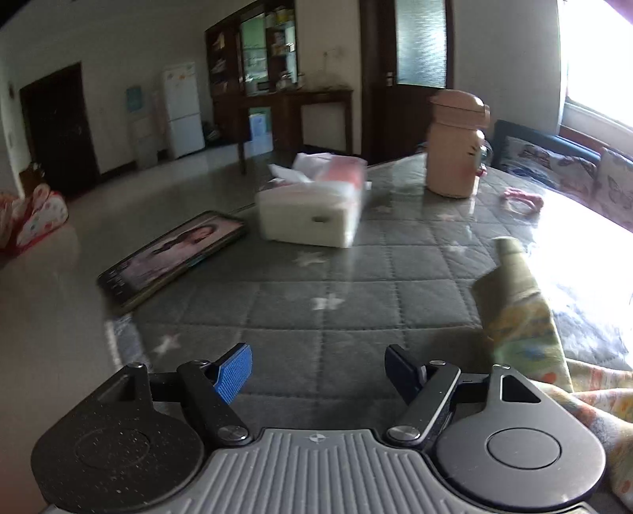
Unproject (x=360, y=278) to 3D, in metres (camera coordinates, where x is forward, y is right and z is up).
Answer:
(0.238, 0.034, -0.001)

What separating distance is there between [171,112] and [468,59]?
3809mm

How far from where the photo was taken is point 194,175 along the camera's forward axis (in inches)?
118.06

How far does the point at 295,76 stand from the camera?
254.6 cm

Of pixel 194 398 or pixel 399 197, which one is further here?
pixel 399 197

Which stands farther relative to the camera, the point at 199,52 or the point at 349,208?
the point at 199,52

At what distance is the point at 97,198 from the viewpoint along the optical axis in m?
2.941

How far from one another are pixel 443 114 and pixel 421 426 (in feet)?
1.274

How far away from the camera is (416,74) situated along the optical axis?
79.33 inches

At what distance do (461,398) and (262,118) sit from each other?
4529 mm

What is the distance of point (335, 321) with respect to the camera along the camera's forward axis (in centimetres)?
20.1

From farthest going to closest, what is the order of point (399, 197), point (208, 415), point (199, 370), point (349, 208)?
point (399, 197) → point (349, 208) → point (199, 370) → point (208, 415)

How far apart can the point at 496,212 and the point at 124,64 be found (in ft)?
16.493

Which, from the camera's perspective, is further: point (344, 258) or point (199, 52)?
point (199, 52)

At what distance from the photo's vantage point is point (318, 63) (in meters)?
2.301

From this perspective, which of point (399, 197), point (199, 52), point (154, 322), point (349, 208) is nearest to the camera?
point (154, 322)

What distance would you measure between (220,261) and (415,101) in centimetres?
249.5

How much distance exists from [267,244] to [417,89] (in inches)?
96.99

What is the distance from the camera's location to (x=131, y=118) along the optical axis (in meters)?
3.296

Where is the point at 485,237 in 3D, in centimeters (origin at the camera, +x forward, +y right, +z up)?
(28.7, 18.5, 4.5)

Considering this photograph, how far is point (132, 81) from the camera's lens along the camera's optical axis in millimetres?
2992

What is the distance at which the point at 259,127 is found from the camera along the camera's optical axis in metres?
3.911

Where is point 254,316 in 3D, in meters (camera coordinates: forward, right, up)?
(0.207, -0.046, -0.028)
